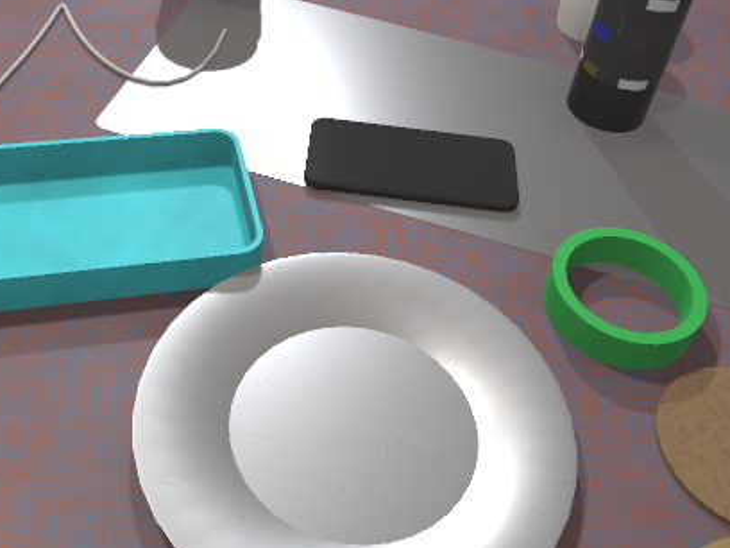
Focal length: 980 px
the phone at <412, 165> depth beyond the surface at <700, 471> (centimetres)	12.9
distance from camera to the surface at <6, 502> (centimetres)	47.8
d_depth(the surface at <340, 188>, the surface at <161, 359>) (centimetres)	11.8
the surface at <399, 368> camera range (centimetres)	55.7
the surface at <466, 479> camera range (centimetres)	51.5
range the surface at <399, 368> to the phone at <412, 165> (centimetres)	16.7
